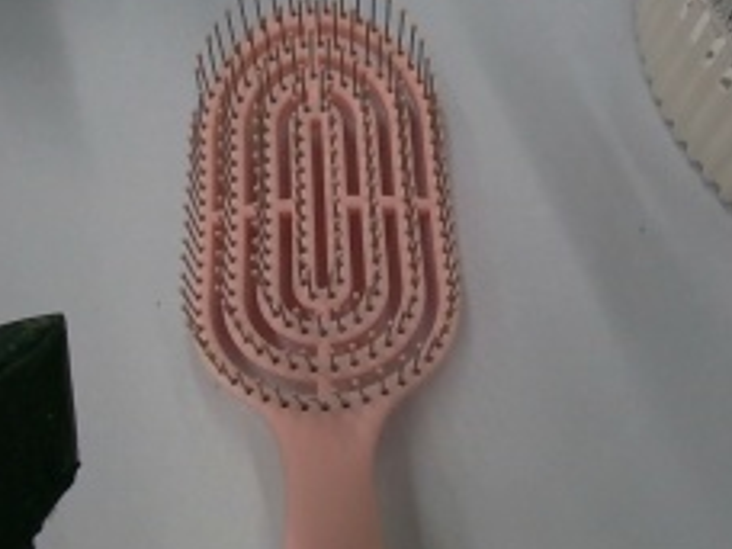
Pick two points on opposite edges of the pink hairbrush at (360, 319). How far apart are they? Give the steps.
Physical size ≈ 6.9 cm
Endpoints: (191, 319), (454, 319)
Apparent size = 454 − 191 = 263 px
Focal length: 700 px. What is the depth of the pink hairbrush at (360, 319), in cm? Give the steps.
Depth = focal length × physical size ÷ apparent size = 700 × 6.9 ÷ 263 = 18.4 cm
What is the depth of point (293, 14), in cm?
20.3
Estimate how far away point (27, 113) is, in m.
0.218
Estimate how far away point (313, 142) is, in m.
0.198
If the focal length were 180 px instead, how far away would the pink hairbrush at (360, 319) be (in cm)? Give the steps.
Depth = focal length × physical size ÷ apparent size = 180 × 6.9 ÷ 263 = 4.7 cm
